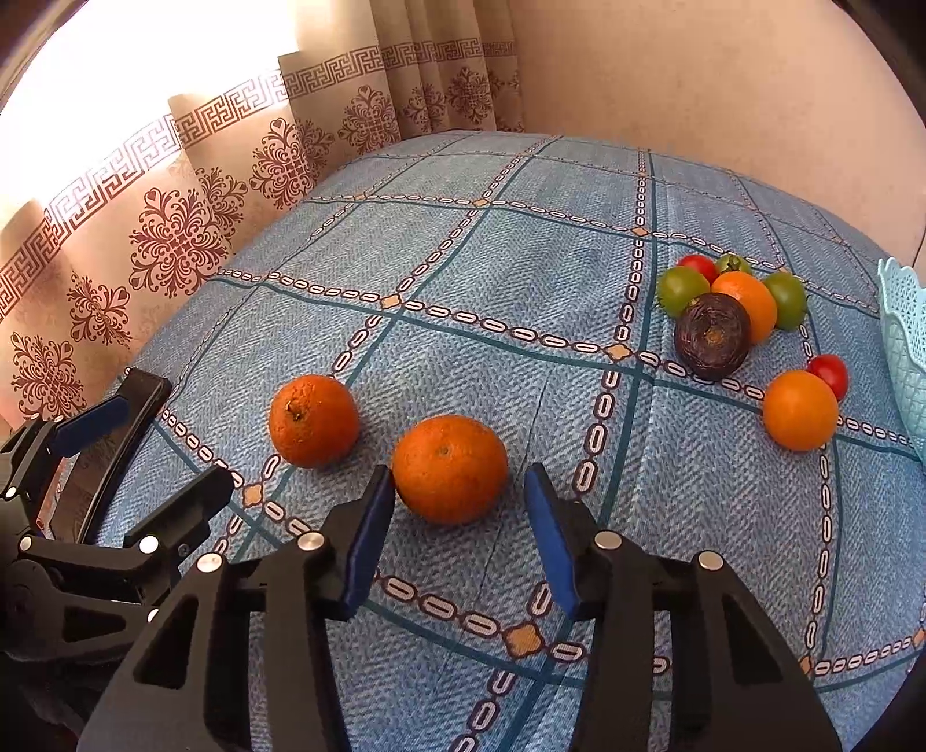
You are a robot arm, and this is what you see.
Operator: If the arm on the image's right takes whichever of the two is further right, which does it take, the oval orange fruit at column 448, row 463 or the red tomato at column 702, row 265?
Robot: the red tomato
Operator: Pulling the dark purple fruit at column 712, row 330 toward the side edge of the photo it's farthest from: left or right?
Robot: left
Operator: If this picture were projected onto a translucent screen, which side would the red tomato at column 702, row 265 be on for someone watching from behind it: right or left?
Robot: left
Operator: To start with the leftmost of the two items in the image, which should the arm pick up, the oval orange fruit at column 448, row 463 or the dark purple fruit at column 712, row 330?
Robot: the oval orange fruit
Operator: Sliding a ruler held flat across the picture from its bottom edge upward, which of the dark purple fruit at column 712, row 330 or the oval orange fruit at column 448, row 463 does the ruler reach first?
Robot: the oval orange fruit
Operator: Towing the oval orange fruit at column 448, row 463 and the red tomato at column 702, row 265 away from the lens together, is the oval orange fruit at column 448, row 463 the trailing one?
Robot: yes
